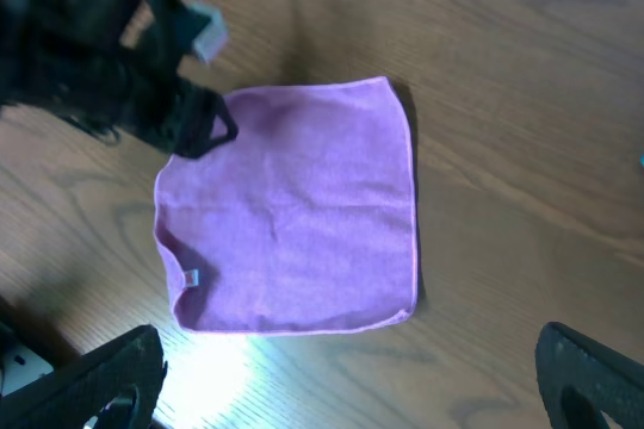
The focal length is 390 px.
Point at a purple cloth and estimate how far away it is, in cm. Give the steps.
Pixel: (284, 221)
Edges: (156, 217), (414, 202)
Size in the image = sqrt((414 - 156)^2 + (217 - 202)^2) = 258 px
Actual size ≈ 30.1 cm
Depth = focal length * actual size / size in the image = 390 * 30.1 / 258 = 45.5 cm
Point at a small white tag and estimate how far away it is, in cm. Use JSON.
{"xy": [192, 274], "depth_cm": 43.6}
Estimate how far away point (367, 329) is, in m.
0.400
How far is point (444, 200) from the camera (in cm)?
42.1
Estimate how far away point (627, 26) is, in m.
0.437
